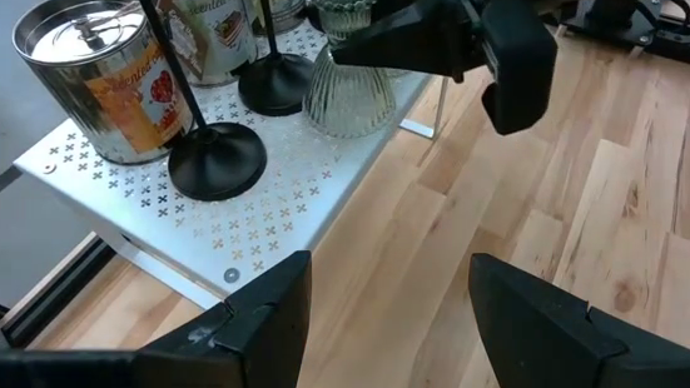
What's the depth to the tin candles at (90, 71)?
23.9 cm
